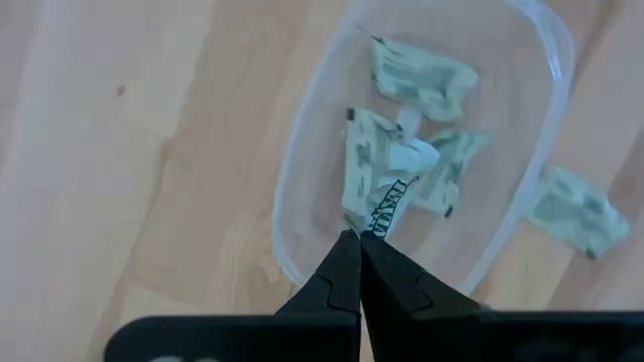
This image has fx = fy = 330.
depth order pixel 446,55 vs pixel 338,281 - farther:
pixel 446,55
pixel 170,140 depth (from camera):
7 inches
depth reading for pixel 122,153:
7 inches
pixel 550,279 depth (from camera):
7 inches
camera range to pixel 240,232:
7 inches
camera-to-pixel 18,110 distance:
7 inches
pixel 446,55–pixel 122,153 distance:
7 inches
